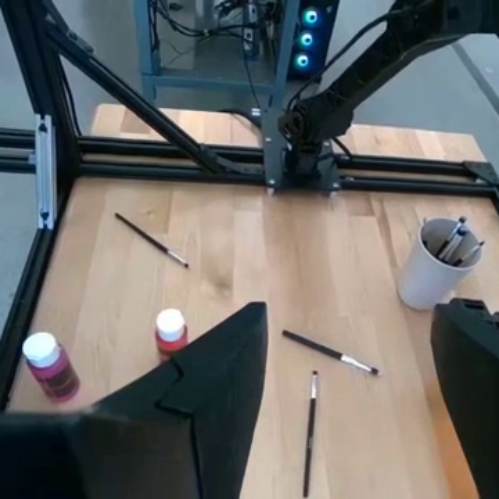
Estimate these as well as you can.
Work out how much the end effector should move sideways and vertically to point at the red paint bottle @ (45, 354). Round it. Shift it 26 centimetres to the left and 18 centimetres down.
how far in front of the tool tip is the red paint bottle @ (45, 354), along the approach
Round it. 26 centimetres more.
